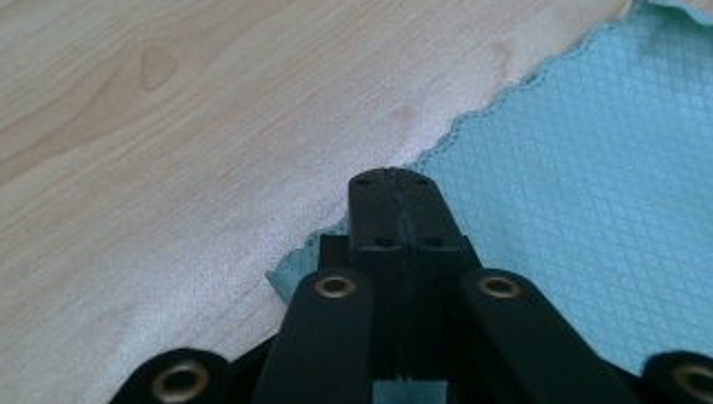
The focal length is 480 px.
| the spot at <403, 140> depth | 123 millimetres |
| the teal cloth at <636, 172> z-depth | 117 millimetres |
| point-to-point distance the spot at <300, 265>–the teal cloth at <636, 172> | 83 millimetres |
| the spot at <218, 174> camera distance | 123 millimetres |
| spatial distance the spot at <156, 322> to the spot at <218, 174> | 39 millimetres |
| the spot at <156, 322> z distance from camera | 111 millimetres |
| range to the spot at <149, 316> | 111 millimetres |
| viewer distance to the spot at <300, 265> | 105 millimetres |
